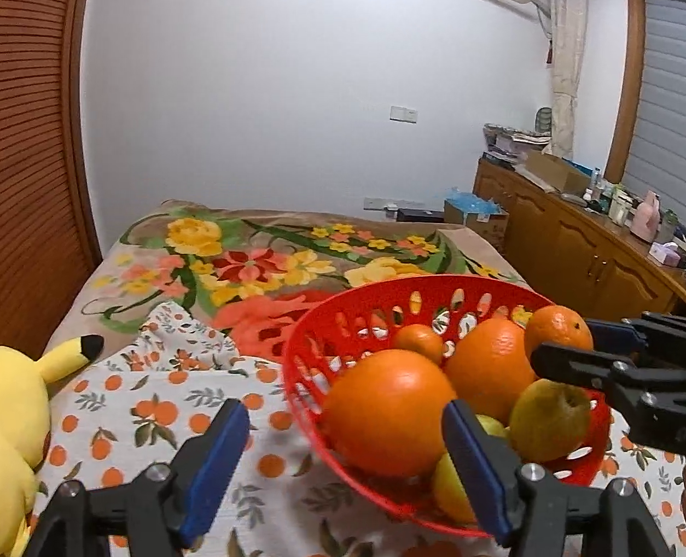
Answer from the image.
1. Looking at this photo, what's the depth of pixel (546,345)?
That's 5.5 inches.
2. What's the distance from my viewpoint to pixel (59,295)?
It's roughly 29.0 inches from the lens.
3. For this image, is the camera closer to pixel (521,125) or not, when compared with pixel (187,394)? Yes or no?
No
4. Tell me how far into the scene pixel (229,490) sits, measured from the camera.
Maybe 7.8 inches.
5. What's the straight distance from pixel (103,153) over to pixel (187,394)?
I'd say 81.6 inches.
